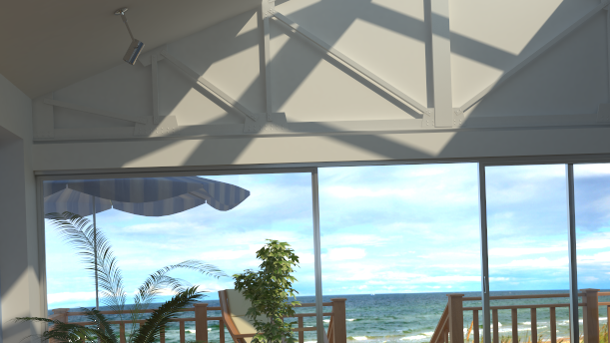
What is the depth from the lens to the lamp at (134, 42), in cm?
564.3
